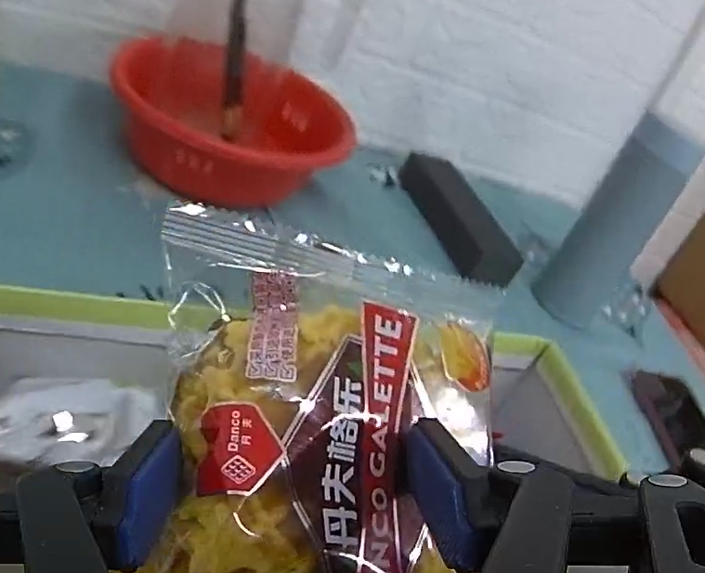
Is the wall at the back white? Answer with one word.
Yes
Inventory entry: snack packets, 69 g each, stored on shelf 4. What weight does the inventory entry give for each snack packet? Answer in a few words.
69 g each
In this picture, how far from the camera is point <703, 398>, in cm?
56.8
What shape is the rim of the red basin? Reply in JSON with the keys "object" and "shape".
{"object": "red basin", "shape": "round"}
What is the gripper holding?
a clear packet of yellowish snack food
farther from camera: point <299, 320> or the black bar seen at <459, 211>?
black bar seen at <459, 211>
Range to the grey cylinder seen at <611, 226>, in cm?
52.0
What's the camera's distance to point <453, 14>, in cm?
59.4
